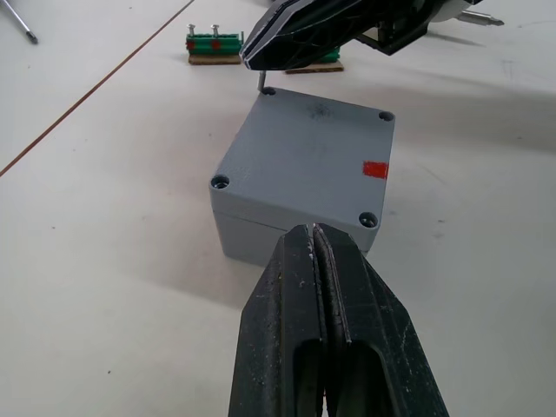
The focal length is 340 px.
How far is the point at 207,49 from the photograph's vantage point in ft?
0.925

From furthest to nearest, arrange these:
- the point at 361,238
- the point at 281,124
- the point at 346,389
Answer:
the point at 281,124 > the point at 361,238 > the point at 346,389

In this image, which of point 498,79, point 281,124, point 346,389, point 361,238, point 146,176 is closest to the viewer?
point 346,389

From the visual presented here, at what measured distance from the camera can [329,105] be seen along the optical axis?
175 millimetres

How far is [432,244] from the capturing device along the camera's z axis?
19.5 cm

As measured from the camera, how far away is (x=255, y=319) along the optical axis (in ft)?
0.208

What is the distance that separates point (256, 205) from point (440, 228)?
121 millimetres

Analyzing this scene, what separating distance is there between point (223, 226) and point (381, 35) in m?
0.131

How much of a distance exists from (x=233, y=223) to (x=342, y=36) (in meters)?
0.102

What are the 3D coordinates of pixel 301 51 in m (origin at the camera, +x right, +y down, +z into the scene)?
(0.010, -0.073, 0.162)

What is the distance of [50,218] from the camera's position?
196 millimetres

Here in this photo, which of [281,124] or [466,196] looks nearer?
[281,124]

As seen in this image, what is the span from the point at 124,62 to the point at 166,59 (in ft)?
0.114

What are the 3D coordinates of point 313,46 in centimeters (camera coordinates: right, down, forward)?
(1.6, -7.6, 16.2)

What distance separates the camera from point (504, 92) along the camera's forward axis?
0.291 m

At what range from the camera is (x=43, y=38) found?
11.91 inches

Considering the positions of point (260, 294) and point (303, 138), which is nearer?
point (260, 294)

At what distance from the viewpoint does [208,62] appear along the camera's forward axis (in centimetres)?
28.4

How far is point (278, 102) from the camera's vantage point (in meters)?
0.175

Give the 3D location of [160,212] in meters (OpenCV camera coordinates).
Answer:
(-0.069, 0.003, 0.200)

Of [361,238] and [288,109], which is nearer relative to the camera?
[361,238]

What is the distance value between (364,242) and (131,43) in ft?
0.930

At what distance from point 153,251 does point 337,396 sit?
0.475ft
